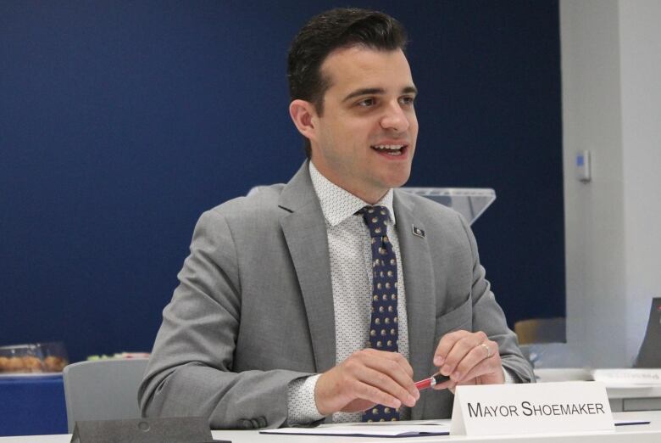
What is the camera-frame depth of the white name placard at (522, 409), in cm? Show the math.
Edge pixels: (451, 414), (610, 408)
True span across the line of sight ~ 19.8 cm
Span in the image = sqrt((610 - 451)**2 + (414 - 408)**2) = 159 px
Focal length ~ 1930 px
Depth = focal length * true span / span in the image = 1930 * 19.8 / 159 = 240.3 cm
